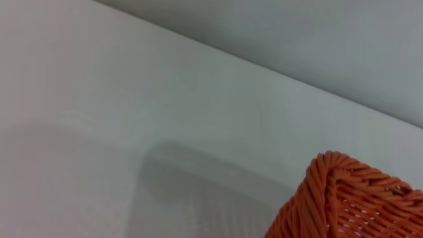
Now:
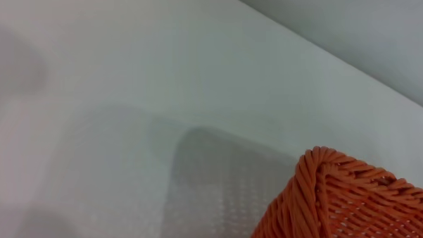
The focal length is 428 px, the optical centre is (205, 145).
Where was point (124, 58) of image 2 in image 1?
[121, 112]
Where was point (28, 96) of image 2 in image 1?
[47, 157]
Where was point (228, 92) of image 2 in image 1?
[212, 127]
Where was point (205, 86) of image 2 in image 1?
[192, 125]
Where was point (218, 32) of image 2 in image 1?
[196, 76]
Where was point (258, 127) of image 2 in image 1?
[242, 153]
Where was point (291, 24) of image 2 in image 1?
[258, 57]
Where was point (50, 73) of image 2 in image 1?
[62, 135]
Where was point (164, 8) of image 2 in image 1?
[148, 63]
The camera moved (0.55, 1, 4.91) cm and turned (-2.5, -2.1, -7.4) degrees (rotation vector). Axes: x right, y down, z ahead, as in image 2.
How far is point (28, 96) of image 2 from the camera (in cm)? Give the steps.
In image 1: (47, 157)
Lens distortion: small
Without the rotation = (47, 157) rotated by (2.5, 2.1, 7.4) degrees = (65, 119)
Parallax in x = 65 − 28 = 37 px
Pixels from centre = 65 − 205 = -140 px
Depth = (focal length × move right − pixels from centre × move ahead) / parallax = (428 × 0.55 − (-140) × 4.91) / 37 = (235.4 − (-687.4)) / 37 = 922.8 / 37 = 24.9 cm
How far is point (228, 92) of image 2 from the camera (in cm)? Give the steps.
In image 1: (212, 127)
Lens distortion: small
Without the rotation = (212, 127) rotated by (2.5, 2.1, 7.4) degrees = (231, 110)
Parallax in y = 110 − 92 = 18 px
Pixels from centre = 110 − 145 = -35 px
Depth = (focal length × move down − pixels from centre × move ahead) / parallax = (428 × 1 − (-35) × 4.91) / 18 = (428 − (-171.85)) / 18 = 599.85 / 18 = 33.3 cm
